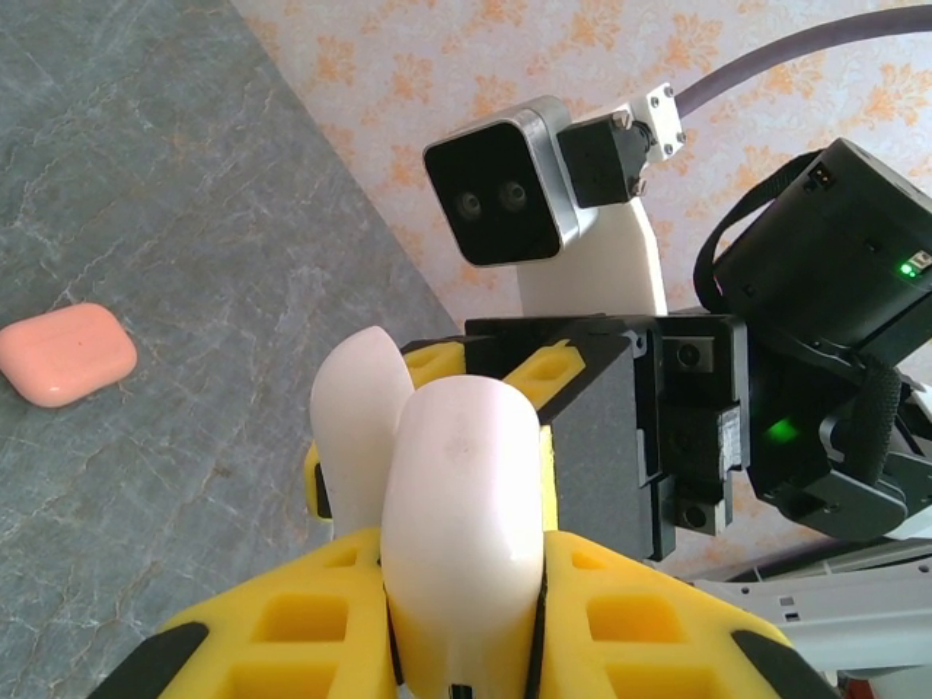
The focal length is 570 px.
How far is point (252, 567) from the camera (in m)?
0.33
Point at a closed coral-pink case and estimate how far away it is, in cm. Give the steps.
Position in the image: (66, 354)
Endpoints: (52, 311), (81, 398)
Apparent span = √((81 − 52)² + (398 − 311)²) = 92 px
True span ≈ 4.6 cm
Distance = focal length × true span / apparent span = 570 × 4.6 / 92 = 28.5 cm
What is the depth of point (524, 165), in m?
0.16
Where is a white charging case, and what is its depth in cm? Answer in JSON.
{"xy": [459, 466], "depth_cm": 6.9}
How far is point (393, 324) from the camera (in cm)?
55.6
